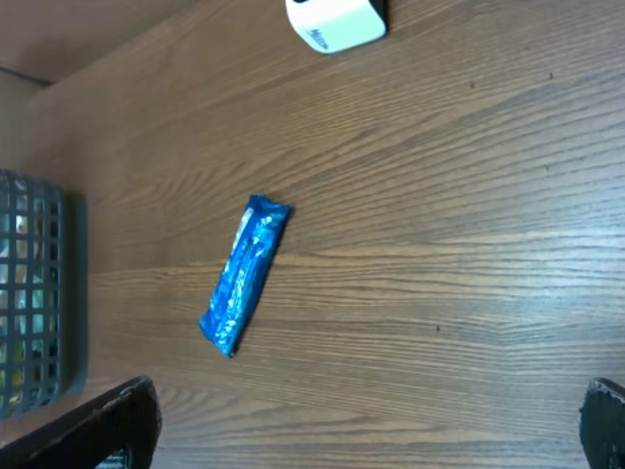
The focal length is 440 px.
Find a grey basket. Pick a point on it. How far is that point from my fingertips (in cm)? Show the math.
Where the fingertips would meet: at (366, 401), depth ≈ 9.5 cm
Grey basket: at (11, 305), depth ≈ 61.3 cm
Forward = object depth - fingertip depth = 61.3 - 9.5 = 51.8 cm
Right of the fingertips ≈ -50.5 cm
Down from the fingertips ≈ 5.7 cm
Distance = sqrt(forward^2 + right^2 + down^2) = sqrt(51.8^2 + (-50.5)^2 + 5.7^2) = 72.6 cm
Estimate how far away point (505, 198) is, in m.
0.369
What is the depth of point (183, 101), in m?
0.617
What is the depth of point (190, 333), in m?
0.569
